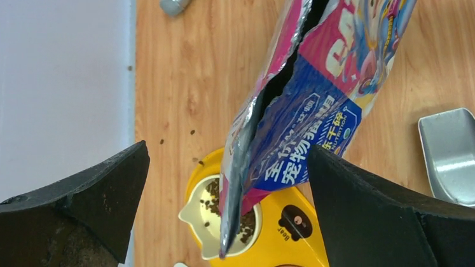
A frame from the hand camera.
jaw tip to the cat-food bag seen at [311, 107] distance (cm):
7.1
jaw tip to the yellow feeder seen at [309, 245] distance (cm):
30.7
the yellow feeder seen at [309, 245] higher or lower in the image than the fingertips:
lower
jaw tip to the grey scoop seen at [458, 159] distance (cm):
35.8
